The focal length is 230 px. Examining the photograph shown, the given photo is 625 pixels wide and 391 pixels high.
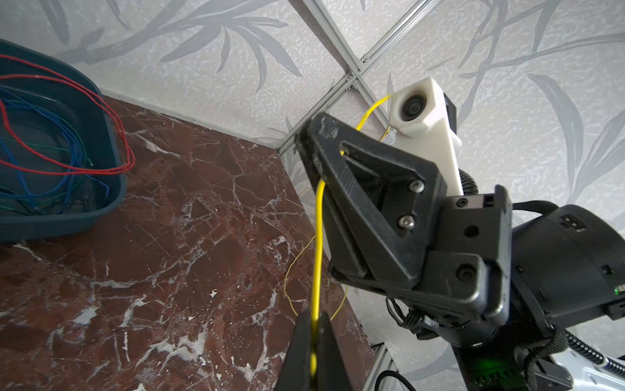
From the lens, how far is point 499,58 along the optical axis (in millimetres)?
582

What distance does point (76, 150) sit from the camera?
323mm

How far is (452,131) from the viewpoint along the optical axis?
0.528ft

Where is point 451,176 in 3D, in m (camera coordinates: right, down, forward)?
(0.092, -0.012, 0.150)

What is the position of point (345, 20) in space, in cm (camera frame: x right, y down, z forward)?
(8.8, -43.3, 60.1)

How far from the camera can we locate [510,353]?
6.58 inches

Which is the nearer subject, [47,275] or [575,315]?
[575,315]

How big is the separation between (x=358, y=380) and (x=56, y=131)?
721mm

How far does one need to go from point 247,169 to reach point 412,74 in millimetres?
562

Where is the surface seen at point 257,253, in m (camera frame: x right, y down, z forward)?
(-0.123, 0.122, 0.513)

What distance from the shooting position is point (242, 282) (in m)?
0.44

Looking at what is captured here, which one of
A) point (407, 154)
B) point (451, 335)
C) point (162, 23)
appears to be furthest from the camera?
point (162, 23)

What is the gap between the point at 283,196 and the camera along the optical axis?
726 mm

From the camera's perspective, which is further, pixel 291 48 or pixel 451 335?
pixel 291 48

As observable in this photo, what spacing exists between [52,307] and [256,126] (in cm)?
62.4

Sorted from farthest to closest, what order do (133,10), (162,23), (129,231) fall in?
(162,23)
(133,10)
(129,231)

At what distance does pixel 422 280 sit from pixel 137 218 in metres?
0.41

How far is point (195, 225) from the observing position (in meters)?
0.43

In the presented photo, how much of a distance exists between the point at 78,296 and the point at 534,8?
1.02 meters

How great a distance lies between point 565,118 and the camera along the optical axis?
0.52m

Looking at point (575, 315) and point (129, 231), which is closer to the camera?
point (575, 315)

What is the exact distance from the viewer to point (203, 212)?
46.2 centimetres

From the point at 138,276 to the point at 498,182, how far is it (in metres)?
0.78
